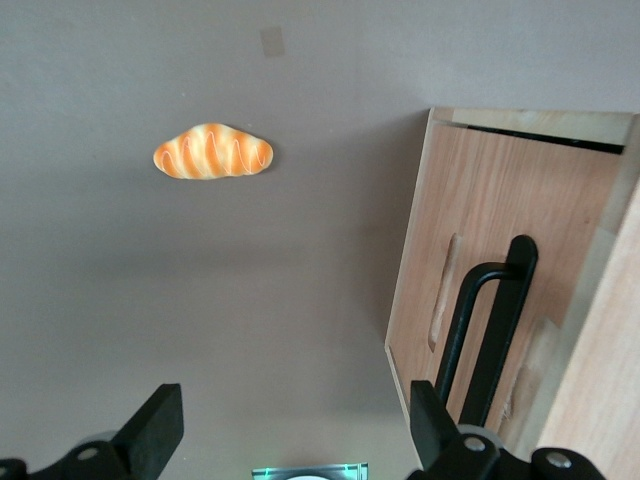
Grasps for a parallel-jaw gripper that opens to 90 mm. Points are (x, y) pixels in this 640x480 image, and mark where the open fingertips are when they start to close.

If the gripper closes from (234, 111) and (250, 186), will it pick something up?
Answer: Yes

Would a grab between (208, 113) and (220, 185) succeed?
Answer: Yes

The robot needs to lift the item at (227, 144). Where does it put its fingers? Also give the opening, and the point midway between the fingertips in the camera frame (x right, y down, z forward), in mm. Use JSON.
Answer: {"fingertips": [[212, 114], [218, 184]], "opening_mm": 83, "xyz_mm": [-129, -115, 465]}

